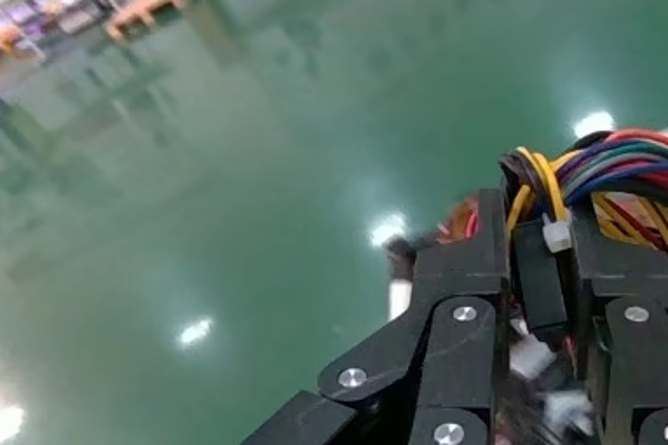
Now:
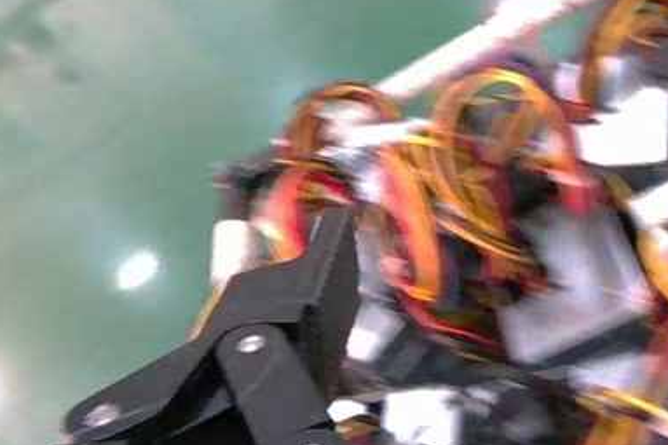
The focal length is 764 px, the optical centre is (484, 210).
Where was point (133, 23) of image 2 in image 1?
[235, 102]
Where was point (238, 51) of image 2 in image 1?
[330, 138]
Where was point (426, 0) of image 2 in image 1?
[508, 112]
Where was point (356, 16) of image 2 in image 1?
[442, 119]
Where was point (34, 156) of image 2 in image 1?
[131, 211]
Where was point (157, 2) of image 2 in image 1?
[259, 86]
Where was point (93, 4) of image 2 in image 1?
[199, 81]
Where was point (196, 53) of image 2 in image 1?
[291, 135]
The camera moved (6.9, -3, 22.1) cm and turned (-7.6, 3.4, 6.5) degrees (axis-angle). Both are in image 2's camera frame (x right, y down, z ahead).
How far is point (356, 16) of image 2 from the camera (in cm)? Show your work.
Match in image 1: (442, 119)
Lens distortion: small
Without the rotation = (442, 119) rotated by (7.6, -3.4, -6.5) degrees = (379, 22)
Shift in x = 379 - 356 = 23 px
Pixels from centre = 379 - 484 = -105 px
Depth = (focal length × move right - pixels from centre × move ahead) / shift = (764 × 6.9 - (-105) × 22.1) / 23 = (5271.6 - (-2320.5)) / 23 = 7592.1 / 23 = 330.1 cm
